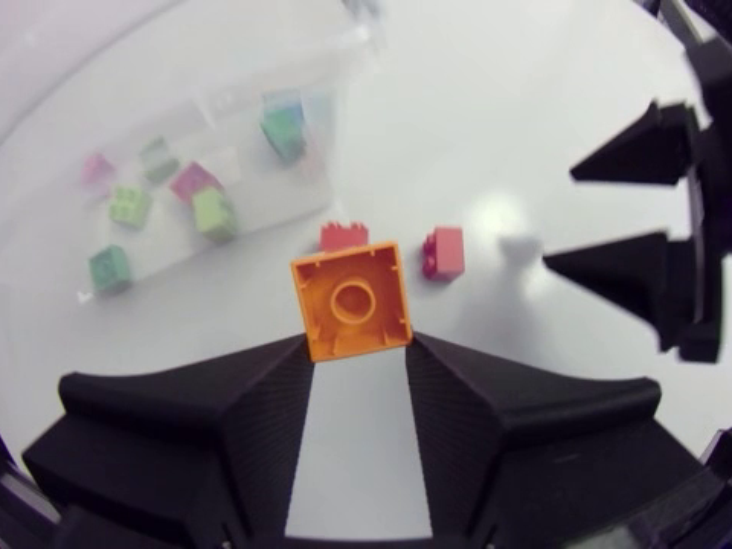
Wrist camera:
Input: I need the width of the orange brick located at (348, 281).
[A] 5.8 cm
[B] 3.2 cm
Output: [B] 3.2 cm
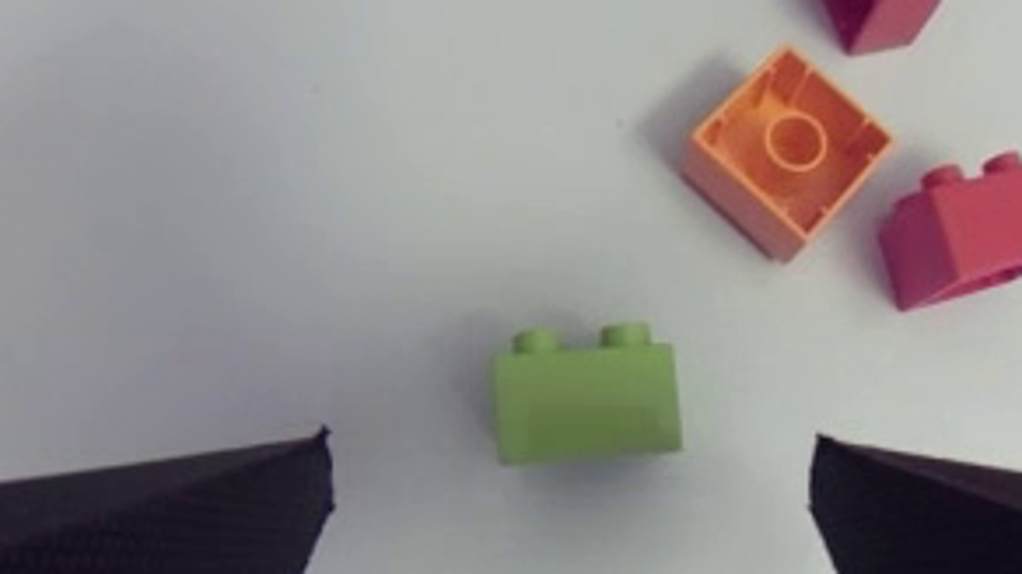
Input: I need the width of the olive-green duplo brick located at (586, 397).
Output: 1.9 cm
